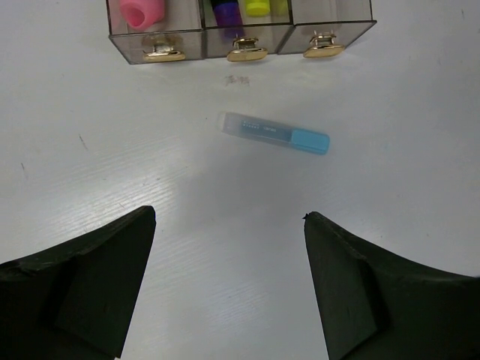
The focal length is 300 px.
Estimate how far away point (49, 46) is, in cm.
29.3
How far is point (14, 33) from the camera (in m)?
0.289
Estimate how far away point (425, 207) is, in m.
0.350
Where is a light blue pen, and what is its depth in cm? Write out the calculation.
Location: (241, 125)
Endpoints: (222, 121), (328, 145)
Span in the image = √((328 - 222)² + (145 - 121)²) = 109 px
Actual span ≈ 11.8 cm
Depth = focal length · actual span / span in the image = 300 · 11.8 / 109 = 32.5 cm
